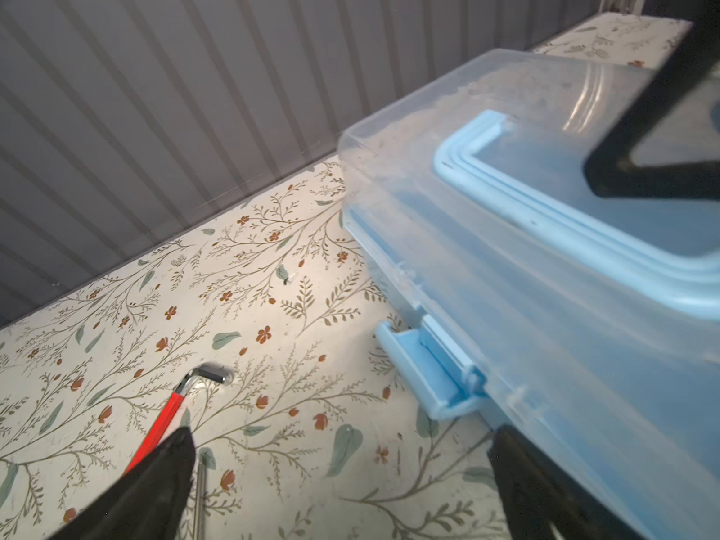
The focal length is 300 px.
Quick sanity check: the point at (x=277, y=366) more than 520 mm out from the camera? Format: JSON
Answer:
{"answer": false}
How far back from the lens is the point at (x=236, y=299) in millimeters? Roughly is fine. Format: JSON
Answer:
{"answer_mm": 324}
Give me the range from the camera to the point at (x=447, y=477). Give it in millimeters. Roughly is fine. Format: JSON
Answer:
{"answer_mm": 181}
Depth estimate for the point at (x=352, y=443), please. Give it in millimeters. Roughly is fine. Format: JSON
Answer:
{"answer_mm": 207}
Which one is farther, camera-wise: the point at (x=433, y=447) or the point at (x=137, y=348)? Format: JSON
Answer:
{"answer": "point at (x=137, y=348)"}
depth of the point at (x=159, y=74)
Give it in millimeters. Roughly is fine. Format: JSON
Answer:
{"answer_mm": 356}
